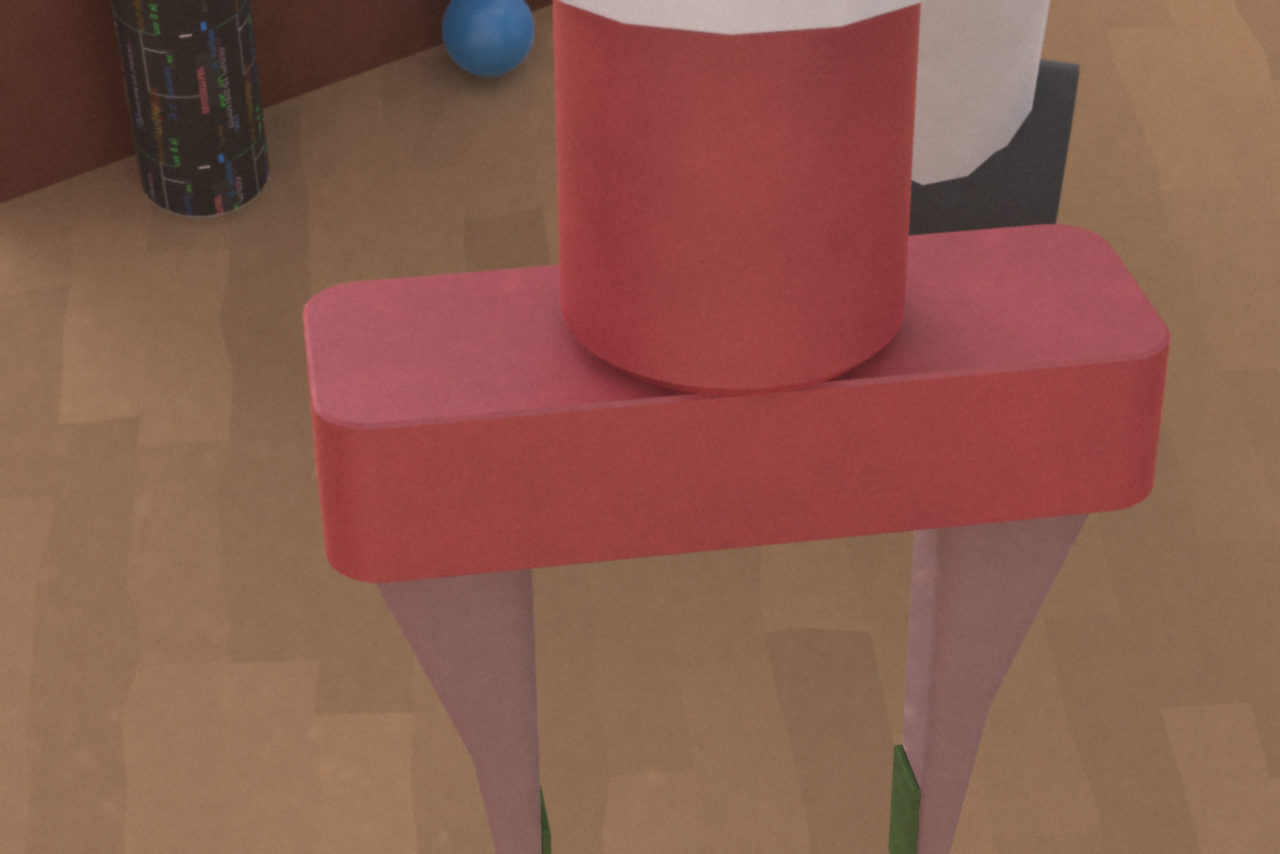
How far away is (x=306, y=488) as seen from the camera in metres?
0.967

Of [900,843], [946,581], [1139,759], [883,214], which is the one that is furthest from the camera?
[1139,759]

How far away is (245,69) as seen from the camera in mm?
1023

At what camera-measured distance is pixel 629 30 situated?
37.2 cm

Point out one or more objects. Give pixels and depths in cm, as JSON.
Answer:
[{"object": "ball", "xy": [488, 34], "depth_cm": 110.1}]

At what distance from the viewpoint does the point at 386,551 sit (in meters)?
0.407

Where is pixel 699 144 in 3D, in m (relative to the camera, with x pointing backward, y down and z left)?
(-0.377, -0.041, -0.009)

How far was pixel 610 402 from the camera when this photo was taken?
0.400 metres

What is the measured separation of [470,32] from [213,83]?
134mm

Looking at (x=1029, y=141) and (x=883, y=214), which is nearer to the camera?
(x=883, y=214)

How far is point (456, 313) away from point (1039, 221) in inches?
20.45

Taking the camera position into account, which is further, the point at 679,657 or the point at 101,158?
the point at 101,158

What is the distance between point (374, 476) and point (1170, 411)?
649 millimetres

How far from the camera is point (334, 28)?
1105 millimetres

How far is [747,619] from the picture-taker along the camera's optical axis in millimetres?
928

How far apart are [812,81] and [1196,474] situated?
0.637 metres

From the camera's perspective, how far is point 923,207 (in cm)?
91.8

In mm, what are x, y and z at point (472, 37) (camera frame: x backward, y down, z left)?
(-1103, -165, 71)
